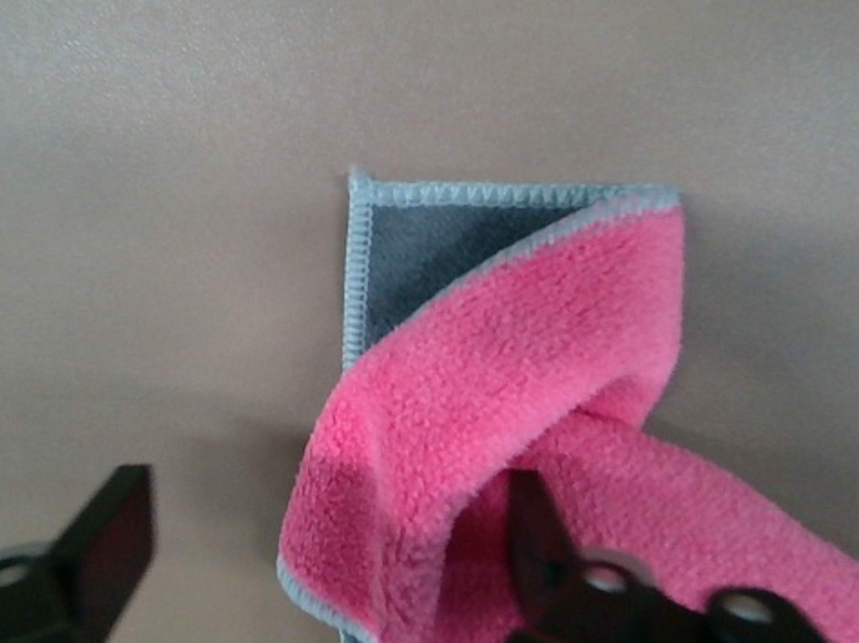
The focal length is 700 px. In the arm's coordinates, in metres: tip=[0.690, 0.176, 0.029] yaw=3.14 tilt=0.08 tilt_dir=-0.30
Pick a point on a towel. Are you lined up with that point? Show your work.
Towel: at (515, 317)
Spot straight below the gripper: (336, 490)
Error right in the image ≈ 0.042 m
Error up in the image ≈ 0.041 m
Image right, in the arm's axes = (cos(yaw), sin(yaw)) = (cos(3.14), sin(3.14)) = (-1.000, 0.002)
Image up, in the arm's axes = (-sin(yaw), cos(yaw)) = (-0.002, -1.000)
Move = error right × image right + error up × image up = 0.042 × (-1.000, 0.002) + 0.041 × (-0.002, -1.000) = (-0.042, -0.041) m
New position = tip + move = (0.690, 0.176) + (-0.042, -0.041) = (0.648, 0.135) m
Length of the move = √((-0.042)² + (-0.041)²) = 0.059 m
Lined up (within 0.02 m)? 0.059 ≥ 0.02, so no
